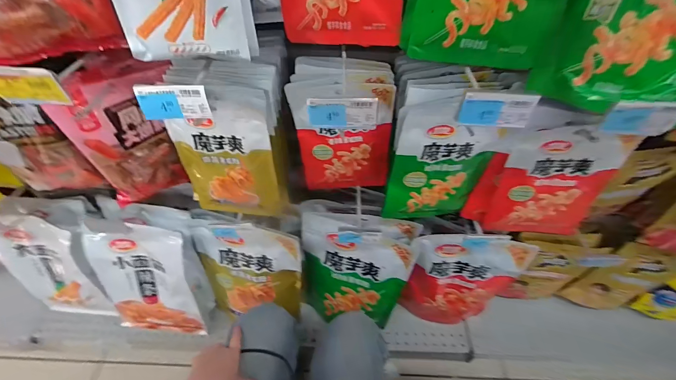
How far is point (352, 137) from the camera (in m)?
0.571
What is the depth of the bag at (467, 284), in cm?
73.9
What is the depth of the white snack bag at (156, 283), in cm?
76.4
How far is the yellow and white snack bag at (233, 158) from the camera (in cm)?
54.7
